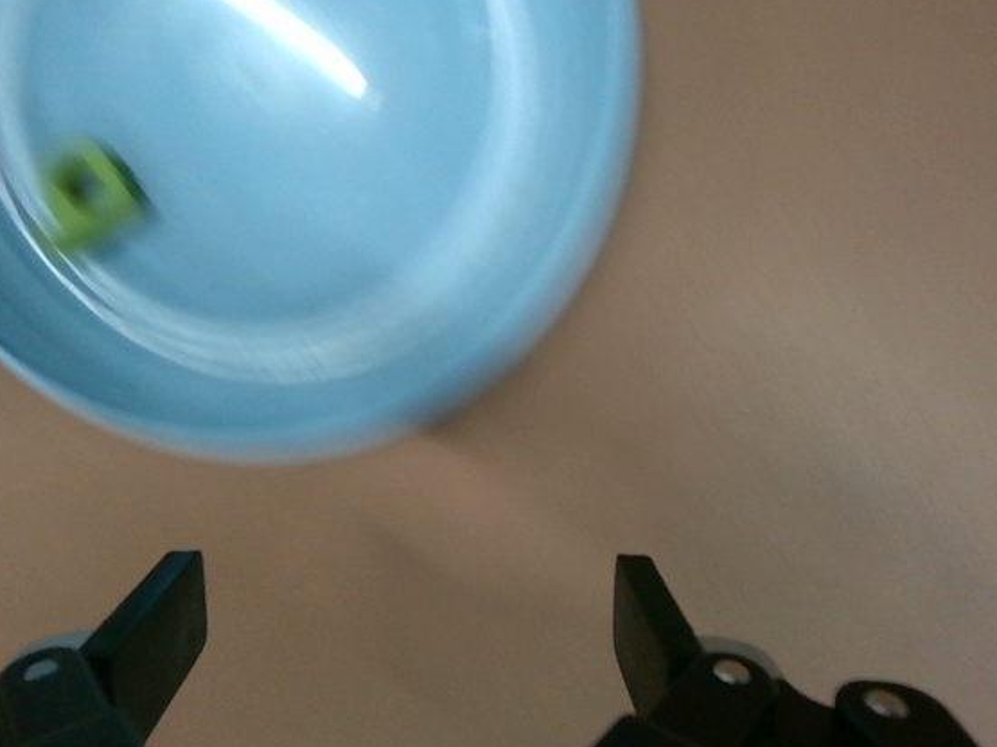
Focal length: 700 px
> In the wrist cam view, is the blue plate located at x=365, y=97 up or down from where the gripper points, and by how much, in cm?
up 12.3 centimetres
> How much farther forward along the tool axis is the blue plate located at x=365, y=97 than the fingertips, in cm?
around 3.6 centimetres
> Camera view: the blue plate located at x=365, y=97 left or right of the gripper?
left
